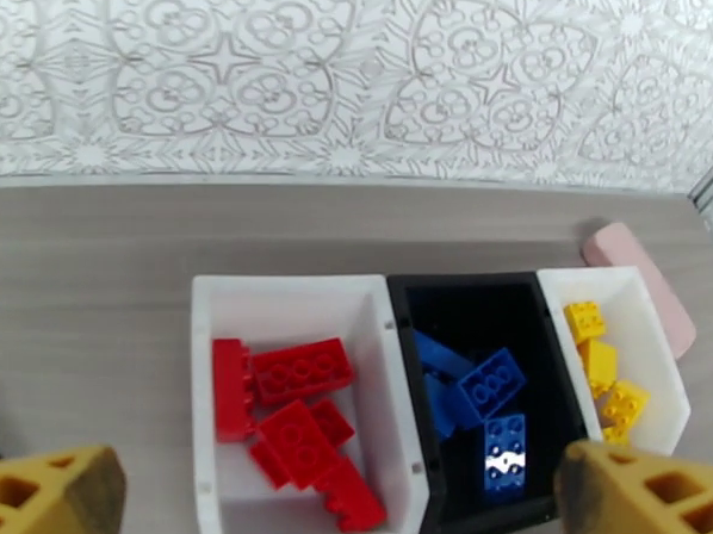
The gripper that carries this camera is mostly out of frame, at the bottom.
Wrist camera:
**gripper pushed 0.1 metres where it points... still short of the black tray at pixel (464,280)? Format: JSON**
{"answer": true}

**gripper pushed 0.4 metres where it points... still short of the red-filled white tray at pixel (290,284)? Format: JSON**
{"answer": false}

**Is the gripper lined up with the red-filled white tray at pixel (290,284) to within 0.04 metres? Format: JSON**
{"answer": false}

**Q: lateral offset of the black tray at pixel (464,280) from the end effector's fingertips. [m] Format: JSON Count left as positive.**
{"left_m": -0.09}

